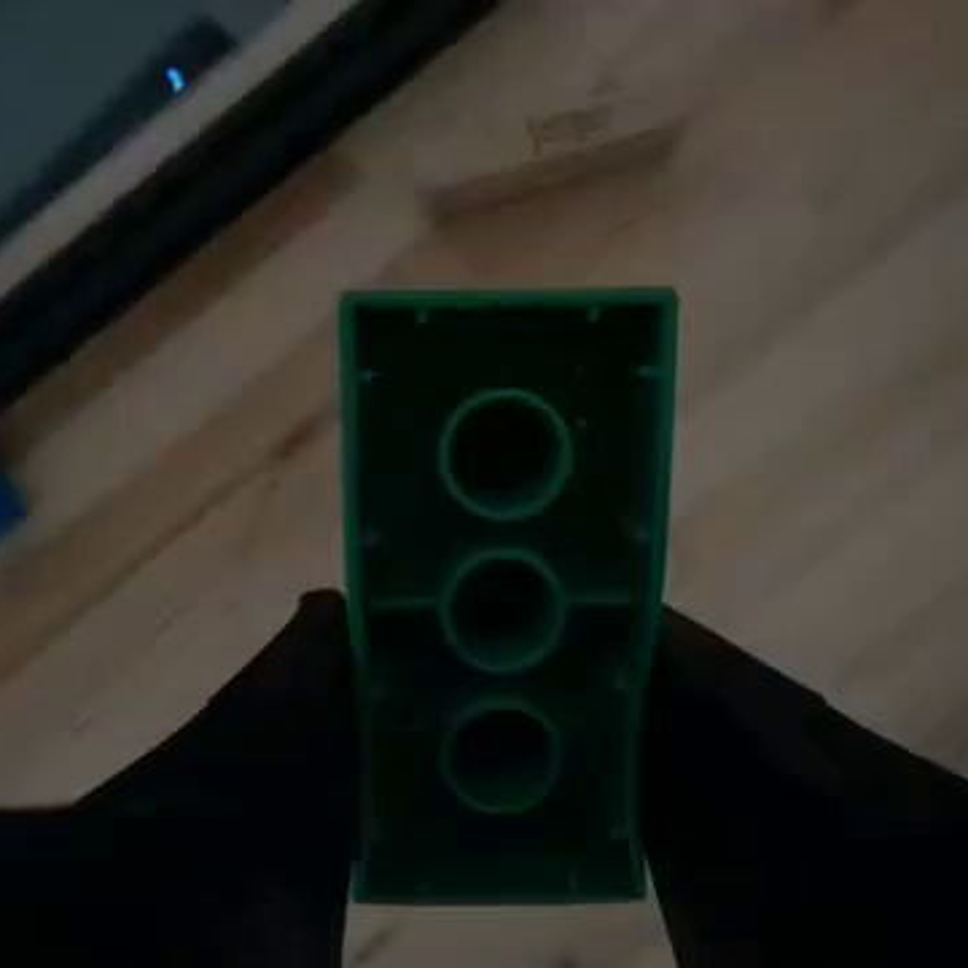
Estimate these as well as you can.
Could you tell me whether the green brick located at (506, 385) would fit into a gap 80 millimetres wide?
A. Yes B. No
A. Yes
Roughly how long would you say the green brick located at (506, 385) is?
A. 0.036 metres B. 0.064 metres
B. 0.064 metres
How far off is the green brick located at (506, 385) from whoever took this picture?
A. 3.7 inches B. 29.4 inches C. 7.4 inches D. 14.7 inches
A. 3.7 inches
